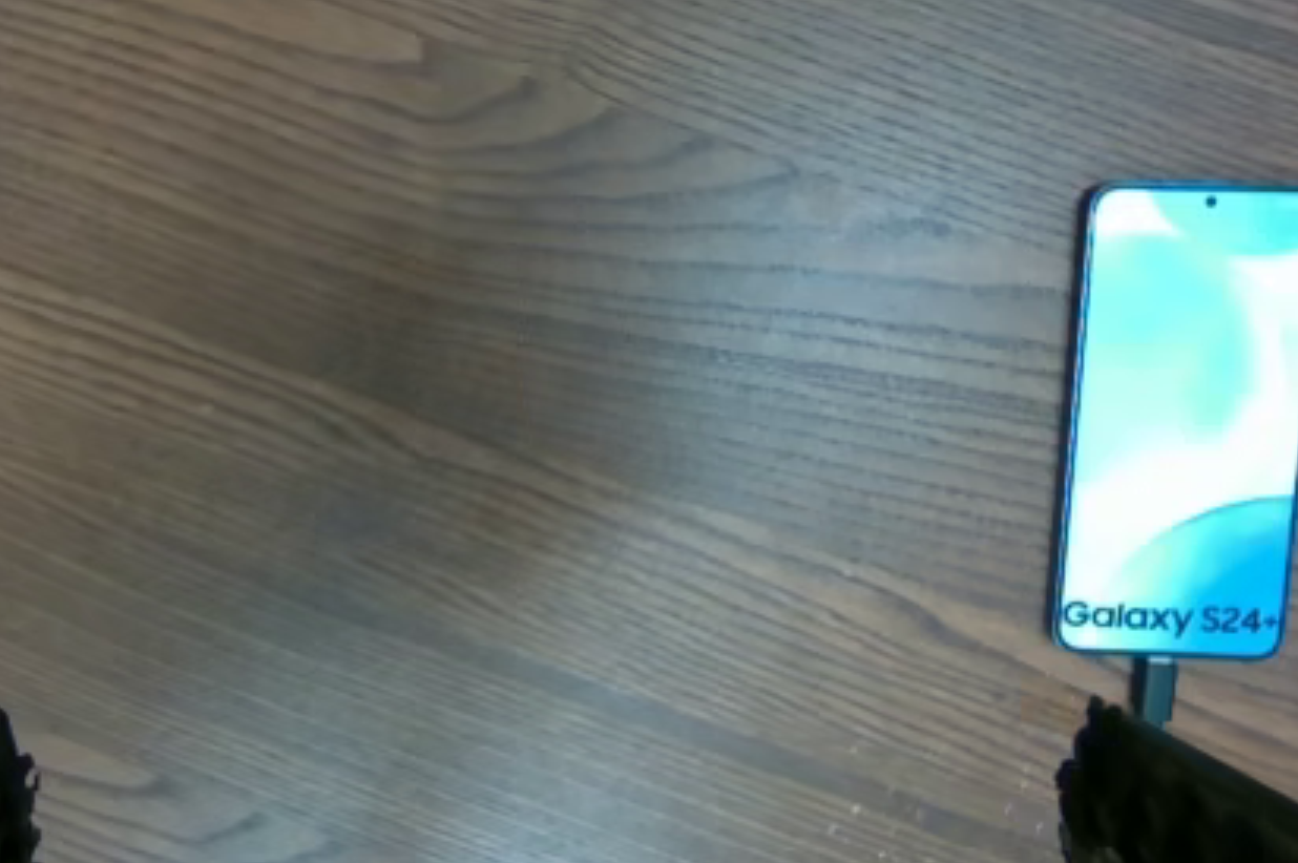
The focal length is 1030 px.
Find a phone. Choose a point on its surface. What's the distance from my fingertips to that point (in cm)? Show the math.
Where the fingertips would meet: at (508, 771), depth ≈ 9.5 cm
Phone: at (1205, 253), depth ≈ 32.9 cm
Forward = object depth - fingertip depth = 32.9 - 9.5 = 23.4 cm
Right of the fingertips ≈ 22.3 cm
Down from the fingertips ≈ -8.4 cm
Total distance = √(forward² + right² + down²) = √(23.4² + 22.3² + (-8.4)²) = 33.4 cm
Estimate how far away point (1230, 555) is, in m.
0.34
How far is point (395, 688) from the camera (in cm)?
37.2
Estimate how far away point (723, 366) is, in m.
0.35
